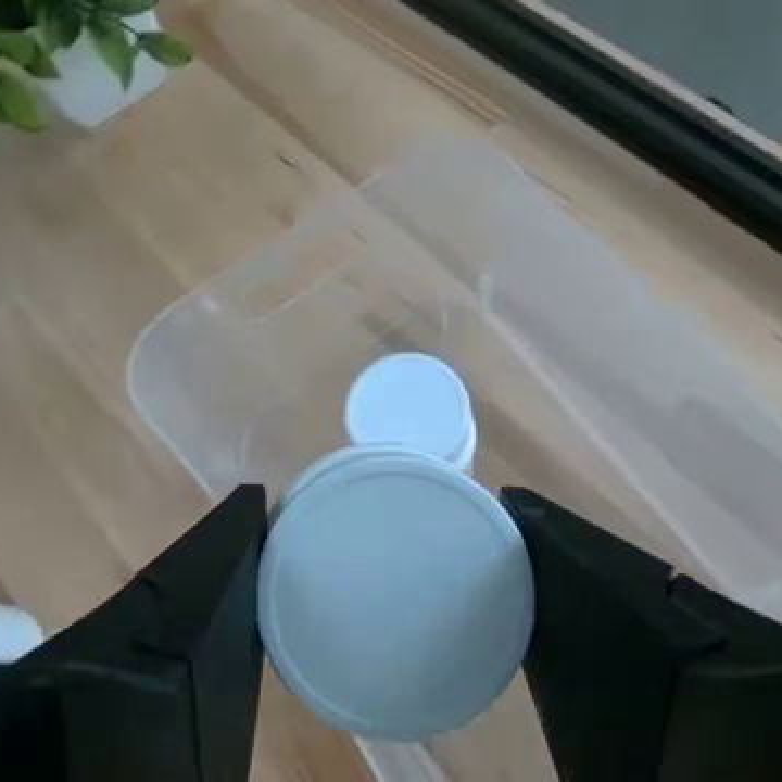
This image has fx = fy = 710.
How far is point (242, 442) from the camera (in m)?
0.286
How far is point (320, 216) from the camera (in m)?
0.322
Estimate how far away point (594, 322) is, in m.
0.281
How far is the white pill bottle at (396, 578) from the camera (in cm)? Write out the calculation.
True size ~ 3.4 cm
Opposite edges: (396, 446), (396, 739)
Apparent size = 739 - 446 = 293 px
Depth = focal length * true size / apparent size = 710 * 3.4 / 293 = 8.2 cm
